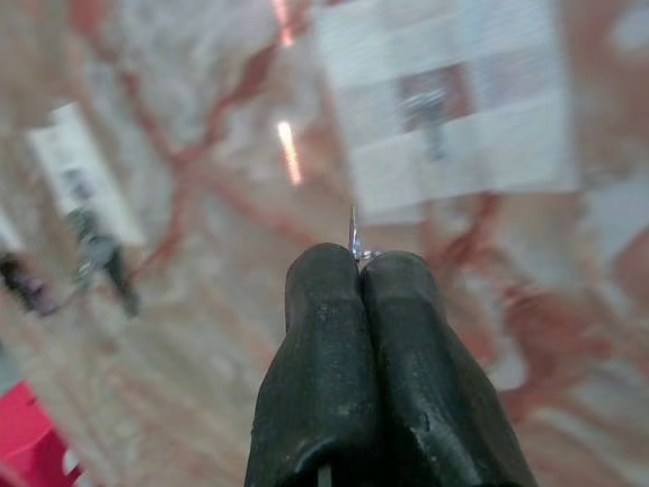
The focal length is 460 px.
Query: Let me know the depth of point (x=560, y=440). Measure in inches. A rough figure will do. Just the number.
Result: 9
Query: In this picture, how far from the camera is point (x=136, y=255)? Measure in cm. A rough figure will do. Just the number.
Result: 36
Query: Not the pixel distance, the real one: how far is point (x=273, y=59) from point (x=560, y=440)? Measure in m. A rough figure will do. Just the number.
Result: 0.24
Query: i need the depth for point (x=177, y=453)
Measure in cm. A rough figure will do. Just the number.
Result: 51
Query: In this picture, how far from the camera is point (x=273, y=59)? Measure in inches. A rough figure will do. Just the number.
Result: 9
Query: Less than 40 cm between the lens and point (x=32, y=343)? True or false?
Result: false
